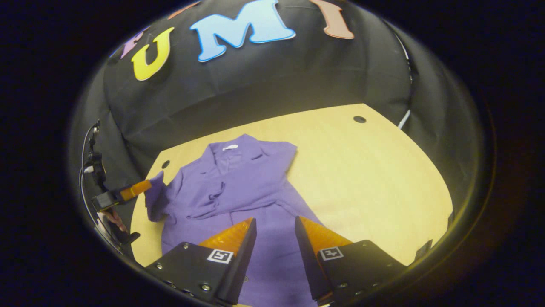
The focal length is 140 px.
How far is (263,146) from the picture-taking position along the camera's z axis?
427mm

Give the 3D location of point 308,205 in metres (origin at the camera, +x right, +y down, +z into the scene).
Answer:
(0.072, 0.115, 0.263)

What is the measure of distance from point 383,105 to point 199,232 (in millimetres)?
988

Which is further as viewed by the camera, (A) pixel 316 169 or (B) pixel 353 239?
(A) pixel 316 169

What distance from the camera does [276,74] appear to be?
0.430 meters

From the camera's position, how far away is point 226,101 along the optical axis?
1.610 ft

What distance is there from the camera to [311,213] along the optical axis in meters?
0.236

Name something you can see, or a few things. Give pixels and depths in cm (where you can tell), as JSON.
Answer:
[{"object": "table", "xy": [362, 170], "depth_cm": 29.1}, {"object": "sleeve", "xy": [155, 200]}]

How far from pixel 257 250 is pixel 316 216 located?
13.8 centimetres

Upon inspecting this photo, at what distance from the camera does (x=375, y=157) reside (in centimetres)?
30.9

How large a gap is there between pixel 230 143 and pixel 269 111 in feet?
0.761

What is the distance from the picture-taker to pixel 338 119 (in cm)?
48.6

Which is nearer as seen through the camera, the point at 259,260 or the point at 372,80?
the point at 259,260

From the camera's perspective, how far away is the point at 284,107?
0.550 m

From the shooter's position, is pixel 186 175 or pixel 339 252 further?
pixel 186 175

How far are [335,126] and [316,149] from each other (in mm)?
154

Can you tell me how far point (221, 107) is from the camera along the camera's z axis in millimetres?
511

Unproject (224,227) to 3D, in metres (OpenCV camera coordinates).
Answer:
(-0.105, 0.171, 0.243)
